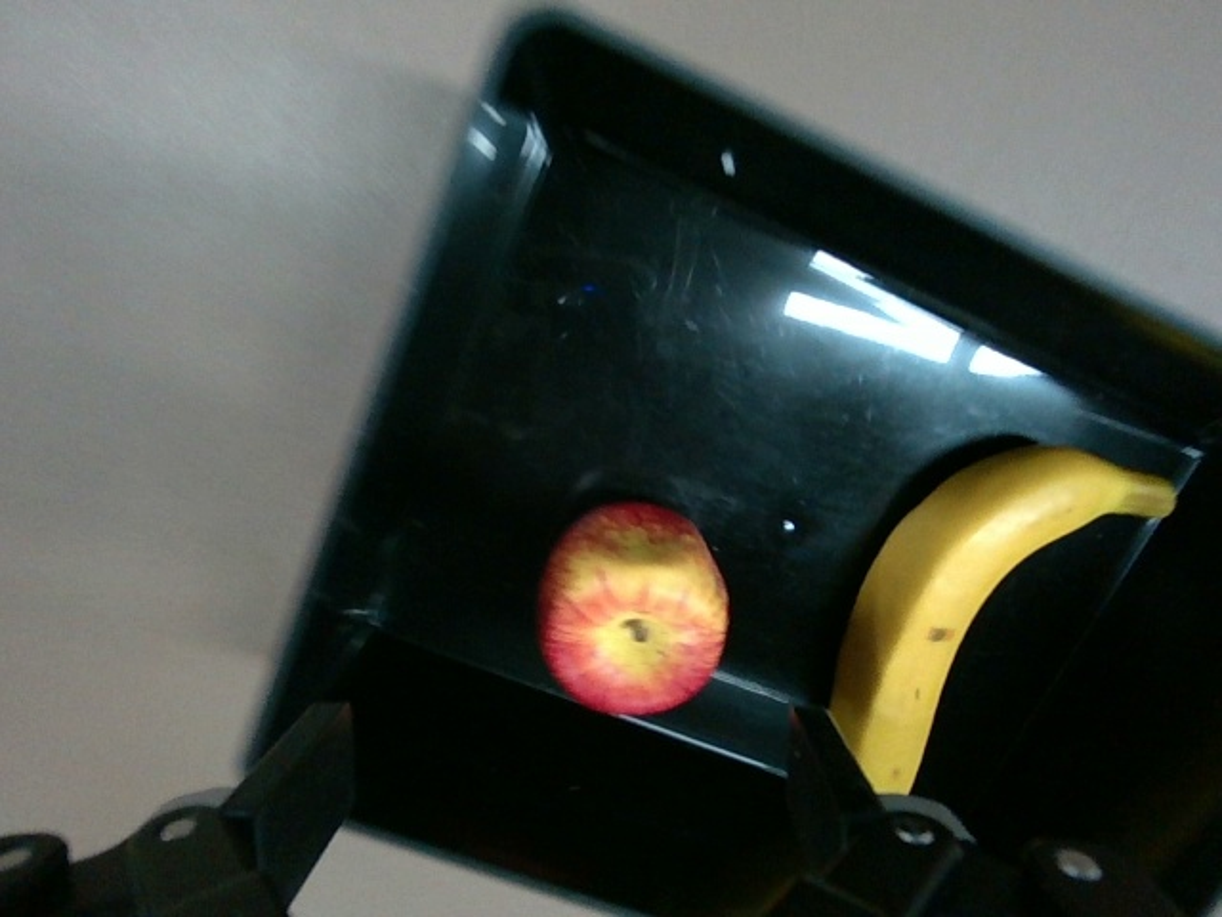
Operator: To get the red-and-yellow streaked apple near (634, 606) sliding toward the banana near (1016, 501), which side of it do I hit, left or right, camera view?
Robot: left
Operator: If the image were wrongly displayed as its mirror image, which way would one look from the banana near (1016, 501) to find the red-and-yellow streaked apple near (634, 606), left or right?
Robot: right
